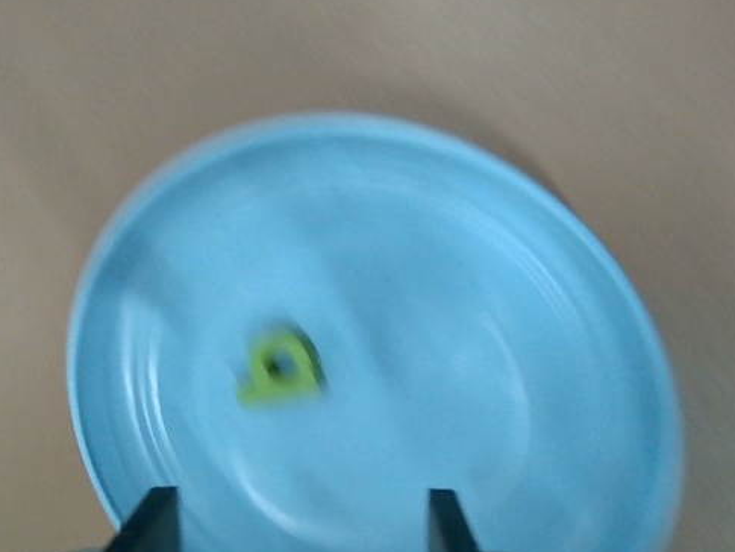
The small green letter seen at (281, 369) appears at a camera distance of 20.3 centimeters.
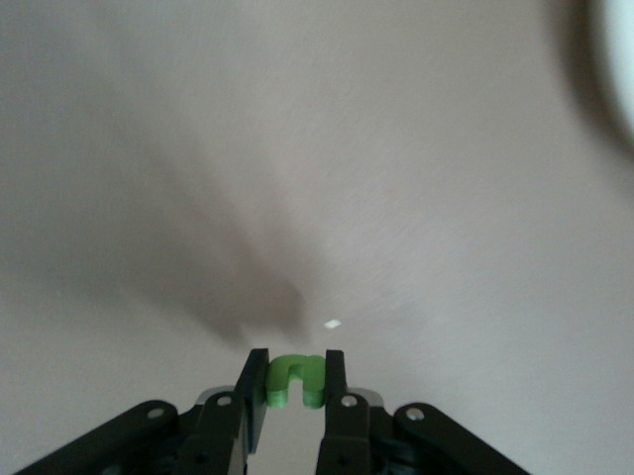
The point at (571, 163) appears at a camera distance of 17.9 centimeters.
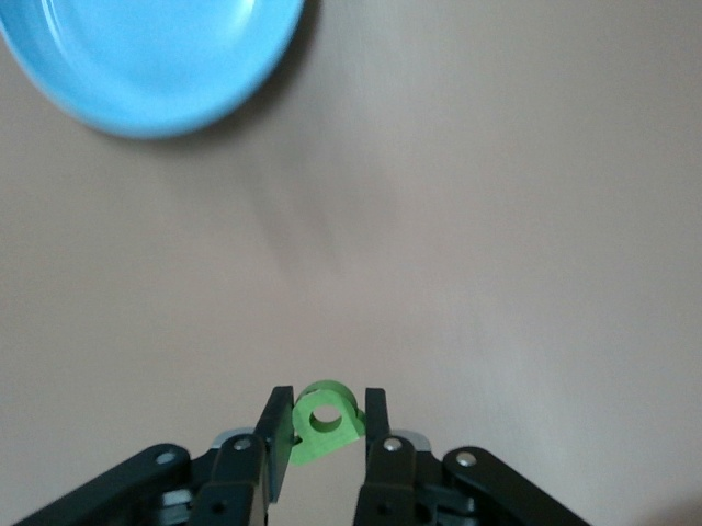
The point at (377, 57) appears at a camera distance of 25.9 centimeters.
